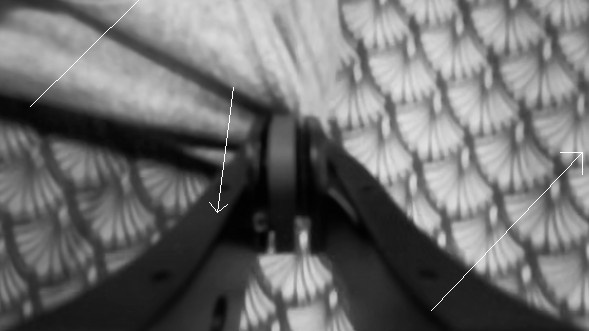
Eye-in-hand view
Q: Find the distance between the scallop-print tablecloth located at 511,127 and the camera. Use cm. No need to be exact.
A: 14 cm
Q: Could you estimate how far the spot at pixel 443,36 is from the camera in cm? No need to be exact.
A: 15 cm
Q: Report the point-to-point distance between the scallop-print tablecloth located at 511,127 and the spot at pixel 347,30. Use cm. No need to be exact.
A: 8 cm
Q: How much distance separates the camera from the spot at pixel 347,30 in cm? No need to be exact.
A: 15 cm
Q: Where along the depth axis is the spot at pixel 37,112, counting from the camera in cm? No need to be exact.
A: 13 cm
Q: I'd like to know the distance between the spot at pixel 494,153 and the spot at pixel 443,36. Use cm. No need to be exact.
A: 6 cm
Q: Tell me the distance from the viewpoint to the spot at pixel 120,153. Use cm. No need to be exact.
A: 13 cm
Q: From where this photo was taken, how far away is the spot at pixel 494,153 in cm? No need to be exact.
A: 14 cm
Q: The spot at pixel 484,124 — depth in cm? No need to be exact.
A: 14 cm
